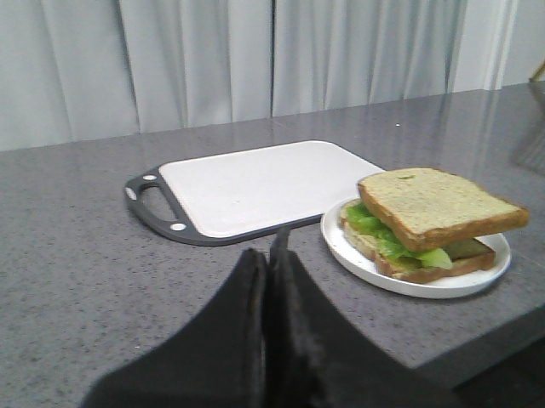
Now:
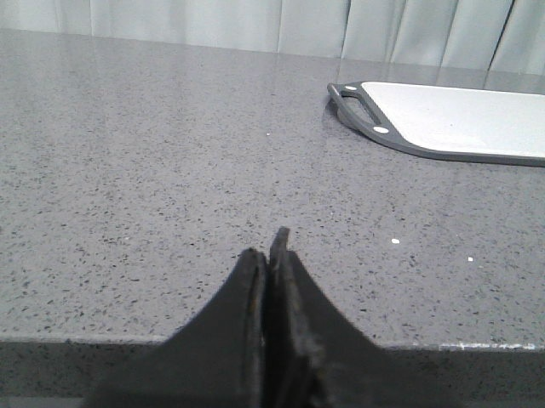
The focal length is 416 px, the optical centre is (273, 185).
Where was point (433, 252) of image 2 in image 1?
hidden
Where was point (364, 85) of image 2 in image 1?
[161, 170]
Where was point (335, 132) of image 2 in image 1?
[137, 239]
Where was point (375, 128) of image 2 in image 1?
[172, 227]
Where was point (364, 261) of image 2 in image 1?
hidden
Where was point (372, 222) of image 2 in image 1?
hidden
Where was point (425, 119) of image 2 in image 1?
[216, 200]
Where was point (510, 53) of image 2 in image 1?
[283, 100]
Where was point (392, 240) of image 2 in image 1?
hidden
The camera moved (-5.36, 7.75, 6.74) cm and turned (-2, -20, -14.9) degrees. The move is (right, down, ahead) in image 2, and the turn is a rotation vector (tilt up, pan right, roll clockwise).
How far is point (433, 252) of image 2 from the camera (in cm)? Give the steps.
Match in image 1: hidden, so can't triangulate
Depth ≈ 25.2 cm
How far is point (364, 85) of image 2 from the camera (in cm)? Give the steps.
Match in image 1: (161, 170)
Lens distortion: small
Without the rotation = (161, 170) rotated by (2, 20, 14.9) degrees = (316, 147)
Disparity in y = 147 - 85 = 62 px
Pixels from centre = 147 - 185 = -38 px
Depth = (focal length · move down - pixels from centre · move ahead) / disparity = (416 · 7.75 - (-38) · 6.74) / 62 = (3224 - (-256.12)) / 62 = 3480.12 / 62 = 56.1 cm
